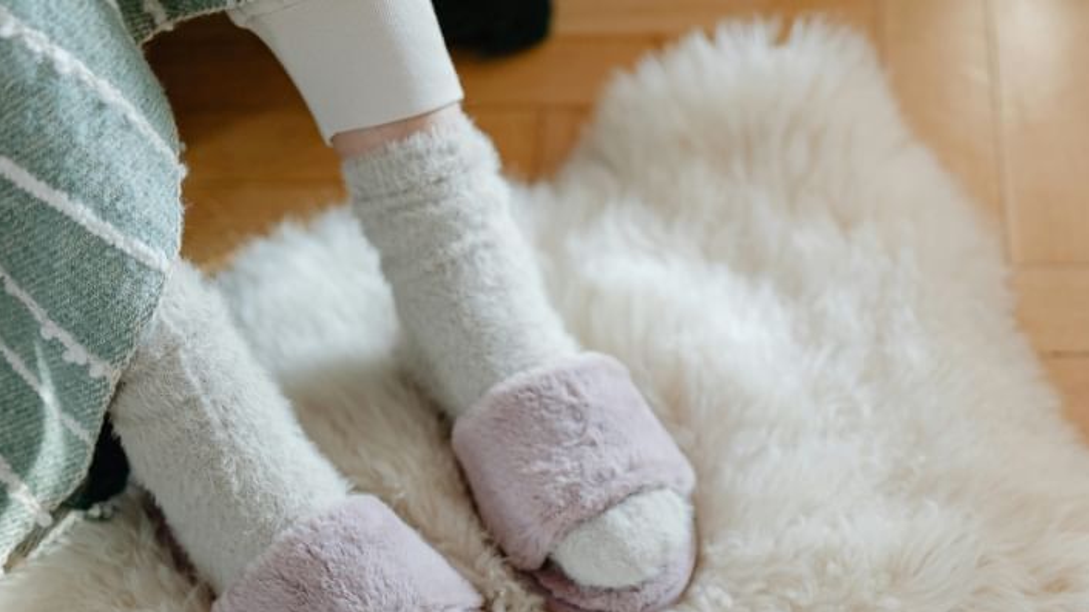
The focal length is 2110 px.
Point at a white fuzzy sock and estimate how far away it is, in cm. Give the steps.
Pixel: (486, 313)
Opposite edges: (394, 147), (639, 581)
Size in pixels = √((639 − 394)² + (581 − 147)²) = 498 px
Actual size ≈ 26.0 cm
Distance from the camera = focal length × actual size / size in pixels = 2110 × 26.0 / 498 = 110.2 cm
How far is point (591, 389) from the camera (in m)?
1.09
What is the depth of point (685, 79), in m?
1.31
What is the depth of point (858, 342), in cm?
120.6
